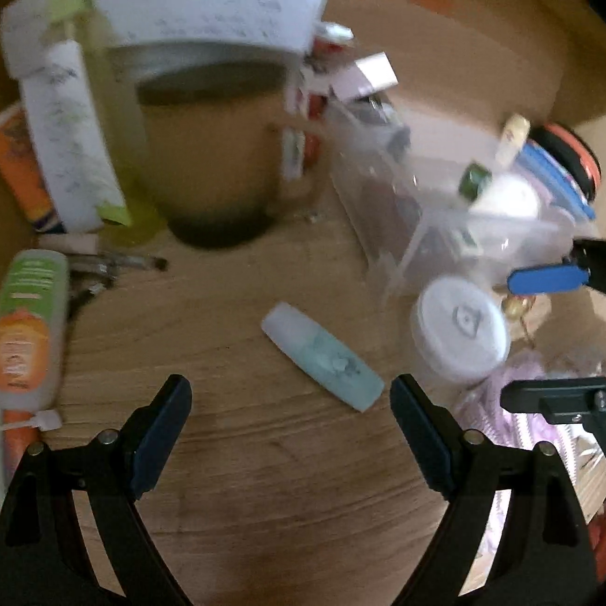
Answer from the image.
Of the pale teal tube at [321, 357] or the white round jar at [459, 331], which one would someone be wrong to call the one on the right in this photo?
The pale teal tube
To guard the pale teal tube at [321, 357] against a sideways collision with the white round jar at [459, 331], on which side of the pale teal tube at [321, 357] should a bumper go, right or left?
Right
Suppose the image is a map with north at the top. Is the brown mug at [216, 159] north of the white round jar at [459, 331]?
Yes
